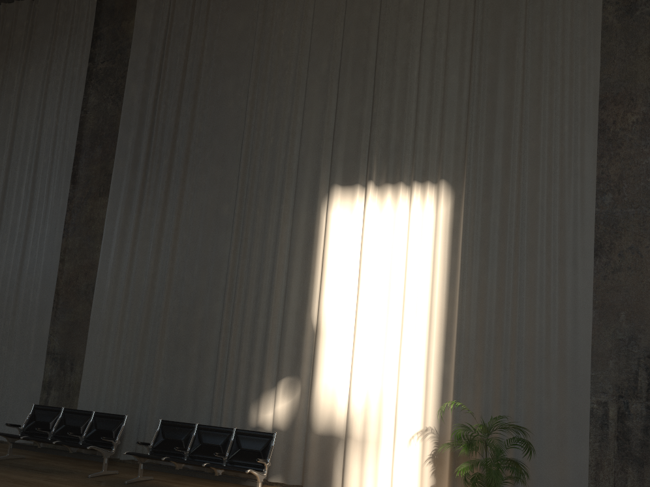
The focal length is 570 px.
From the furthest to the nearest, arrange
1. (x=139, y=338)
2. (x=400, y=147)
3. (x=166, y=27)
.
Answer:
1. (x=166, y=27)
2. (x=139, y=338)
3. (x=400, y=147)

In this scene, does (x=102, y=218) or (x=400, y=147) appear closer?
(x=400, y=147)

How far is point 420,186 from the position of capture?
8.20 meters

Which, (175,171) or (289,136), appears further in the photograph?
(175,171)

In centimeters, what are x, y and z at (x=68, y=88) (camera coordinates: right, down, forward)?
(-480, -287, 1124)

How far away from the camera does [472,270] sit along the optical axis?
299 inches

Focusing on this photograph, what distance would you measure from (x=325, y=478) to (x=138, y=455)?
8.19 feet

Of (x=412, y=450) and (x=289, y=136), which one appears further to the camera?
(x=289, y=136)

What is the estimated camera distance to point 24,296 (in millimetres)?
10280

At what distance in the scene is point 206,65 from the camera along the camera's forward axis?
10.2 meters

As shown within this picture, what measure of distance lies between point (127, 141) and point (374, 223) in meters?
4.88

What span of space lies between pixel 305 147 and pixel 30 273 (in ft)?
18.3

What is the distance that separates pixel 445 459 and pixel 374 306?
2.25 metres

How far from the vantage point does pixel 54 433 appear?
27.0 ft

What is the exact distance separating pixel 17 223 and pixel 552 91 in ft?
30.7

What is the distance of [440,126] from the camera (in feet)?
27.4

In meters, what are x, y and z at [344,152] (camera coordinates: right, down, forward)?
(0.30, -1.33, 8.76)

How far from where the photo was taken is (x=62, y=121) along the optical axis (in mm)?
11062

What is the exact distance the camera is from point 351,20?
9307mm

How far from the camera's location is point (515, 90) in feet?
26.4

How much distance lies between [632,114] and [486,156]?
6.06ft

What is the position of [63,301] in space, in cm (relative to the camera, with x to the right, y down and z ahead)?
(-465, 103, 1018)

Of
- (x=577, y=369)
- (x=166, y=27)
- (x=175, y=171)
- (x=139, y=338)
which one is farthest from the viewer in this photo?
(x=166, y=27)
